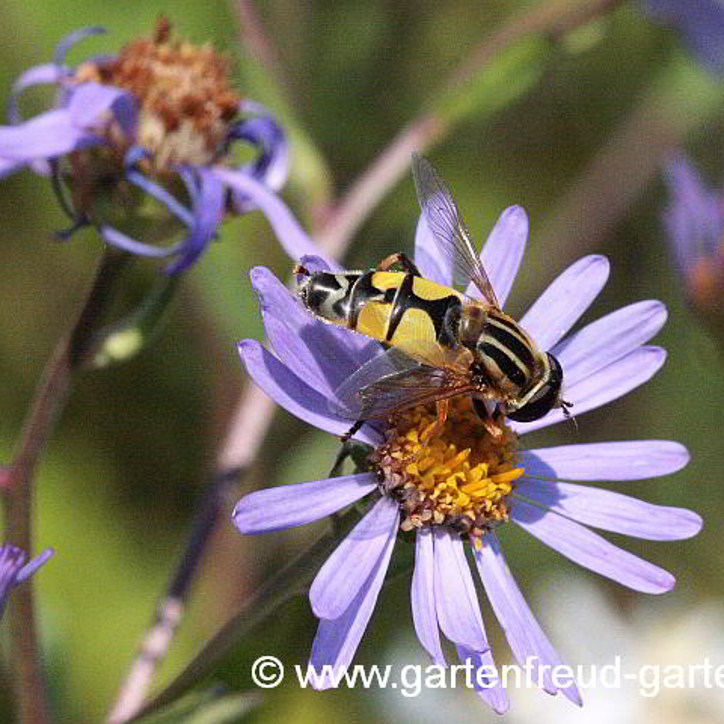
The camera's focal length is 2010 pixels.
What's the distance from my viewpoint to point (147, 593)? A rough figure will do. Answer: 152 mm
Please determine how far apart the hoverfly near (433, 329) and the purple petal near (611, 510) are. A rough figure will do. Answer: 13 mm
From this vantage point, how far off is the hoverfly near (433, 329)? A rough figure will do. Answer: 102 mm
